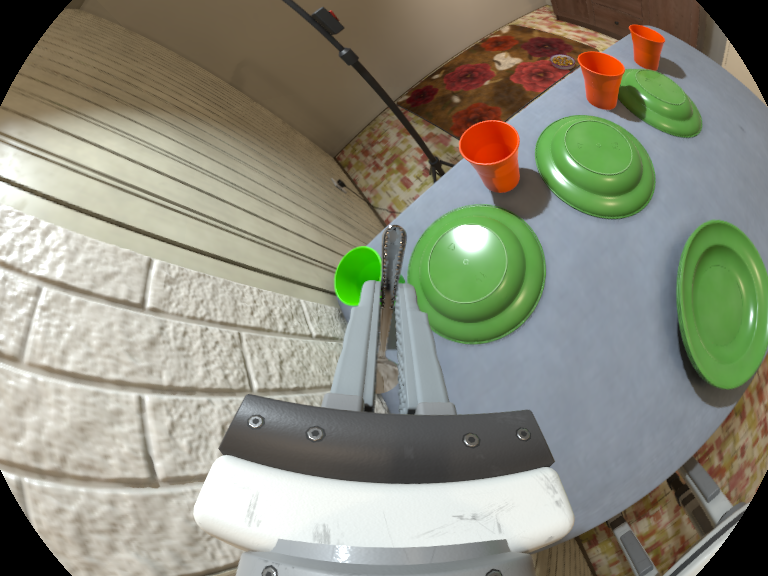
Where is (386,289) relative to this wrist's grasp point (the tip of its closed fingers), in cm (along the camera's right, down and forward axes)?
(-0.1, -0.3, -0.8)

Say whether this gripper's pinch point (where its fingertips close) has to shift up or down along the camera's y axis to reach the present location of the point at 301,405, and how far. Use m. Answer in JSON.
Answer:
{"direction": "down", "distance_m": 0.026}

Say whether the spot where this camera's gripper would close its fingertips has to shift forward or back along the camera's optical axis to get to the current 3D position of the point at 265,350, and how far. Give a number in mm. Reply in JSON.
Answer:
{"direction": "forward", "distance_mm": 106}

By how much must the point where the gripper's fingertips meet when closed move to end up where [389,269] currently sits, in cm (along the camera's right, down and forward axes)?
(0.0, -1.5, -1.3)

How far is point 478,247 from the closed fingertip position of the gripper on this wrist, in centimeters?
19.7

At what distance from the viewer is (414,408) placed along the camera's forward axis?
0.243ft

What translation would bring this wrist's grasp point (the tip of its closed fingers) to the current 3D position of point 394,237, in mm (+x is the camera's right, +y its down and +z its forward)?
(3, -33, -23)

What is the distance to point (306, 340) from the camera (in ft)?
1.118

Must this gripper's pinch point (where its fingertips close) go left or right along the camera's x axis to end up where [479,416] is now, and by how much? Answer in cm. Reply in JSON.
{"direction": "right", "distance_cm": 2.2}

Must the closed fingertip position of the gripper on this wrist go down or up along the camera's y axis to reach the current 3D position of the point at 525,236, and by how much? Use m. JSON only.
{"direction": "up", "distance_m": 0.073}

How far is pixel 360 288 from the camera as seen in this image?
0.405 metres

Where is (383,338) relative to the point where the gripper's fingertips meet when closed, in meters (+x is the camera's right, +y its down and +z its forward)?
(-0.003, 0.031, 0.007)

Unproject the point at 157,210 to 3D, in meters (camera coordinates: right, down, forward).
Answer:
(-0.313, -0.107, 0.244)

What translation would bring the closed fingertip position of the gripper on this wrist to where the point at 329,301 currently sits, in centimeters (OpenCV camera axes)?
(-10.4, 2.1, 29.8)

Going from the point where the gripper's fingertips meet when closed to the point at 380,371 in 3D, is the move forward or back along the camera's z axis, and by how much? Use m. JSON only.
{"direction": "forward", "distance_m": 0.054}

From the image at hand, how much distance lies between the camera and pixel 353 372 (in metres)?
0.085

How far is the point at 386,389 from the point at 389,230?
0.512 ft

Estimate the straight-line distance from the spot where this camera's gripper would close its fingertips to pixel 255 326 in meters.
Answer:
0.200
